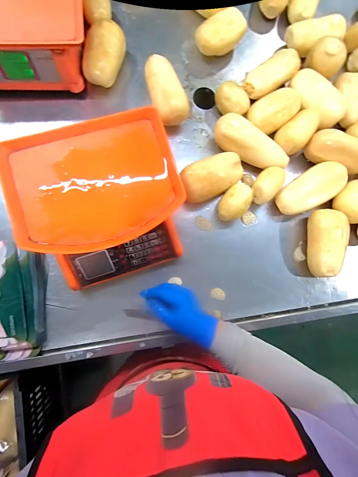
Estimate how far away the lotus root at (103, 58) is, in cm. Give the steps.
Opposite edges: (112, 20), (94, 85)
True span ≈ 14.9 cm
Span in the image = √((112 − 94)² + (85 − 20)²) = 67 px
Focal length ≈ 230 px
Distance = focal length × true span / span in the image = 230 × 14.9 / 67 = 51.1 cm
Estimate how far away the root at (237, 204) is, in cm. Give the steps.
Opposite edges: (250, 187), (219, 218)
True span ≈ 9.7 cm
Span in the image = √((250 − 219)² + (218 − 187)²) = 44 px
Distance = focal length × true span / span in the image = 230 × 9.7 / 44 = 50.7 cm
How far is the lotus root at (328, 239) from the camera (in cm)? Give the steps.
Opposite edges: (329, 208), (327, 277)
True span ≈ 15.3 cm
Span in the image = √((329 − 327)² + (277 − 208)²) = 69 px
Distance = focal length × true span / span in the image = 230 × 15.3 / 69 = 51.0 cm
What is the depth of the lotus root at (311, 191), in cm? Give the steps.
Opposite edges: (280, 212), (345, 166)
True span ≈ 18.0 cm
Span in the image = √((345 − 280)² + (212 − 166)²) = 80 px
Distance = focal length × true span / span in the image = 230 × 18.0 / 80 = 51.8 cm
